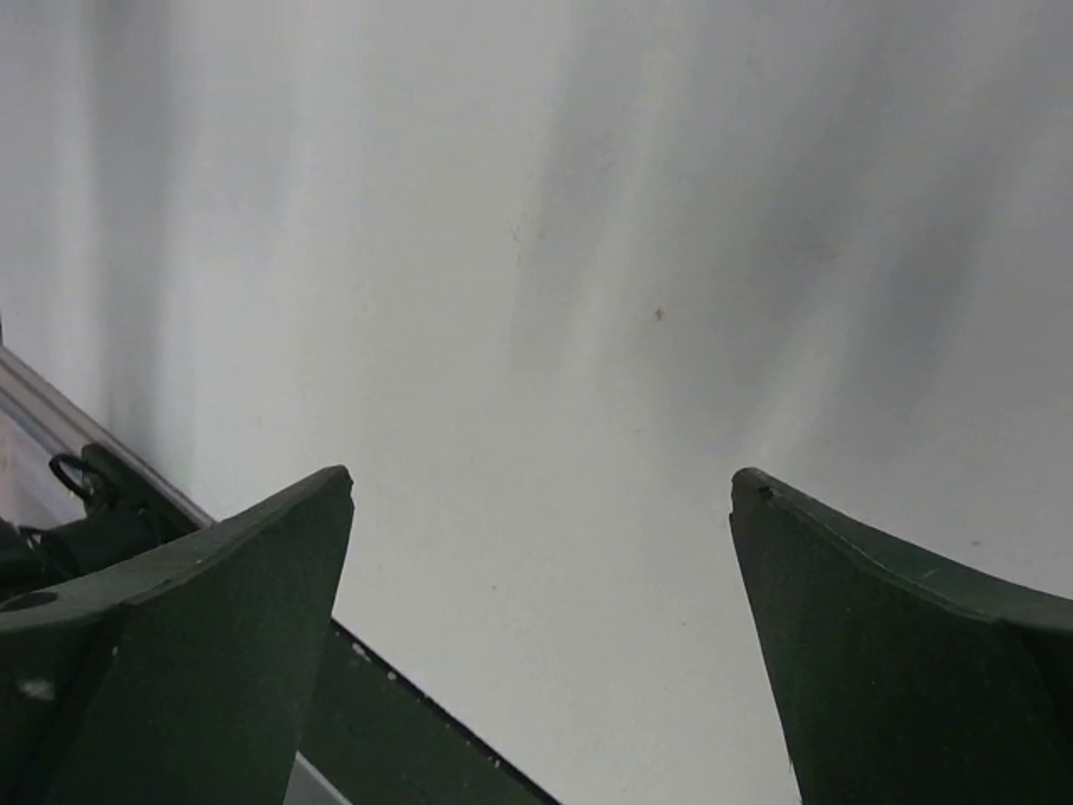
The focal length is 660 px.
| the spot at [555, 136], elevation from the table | 0.0 cm |
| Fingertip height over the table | 11.0 cm |
